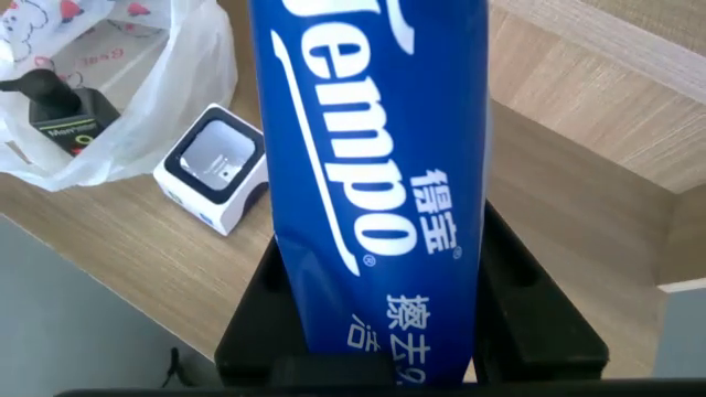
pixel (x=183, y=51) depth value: 39.4 cm
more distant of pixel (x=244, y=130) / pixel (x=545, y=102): pixel (x=545, y=102)
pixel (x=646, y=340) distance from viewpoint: 42.4 cm
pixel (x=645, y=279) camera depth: 45.2 cm
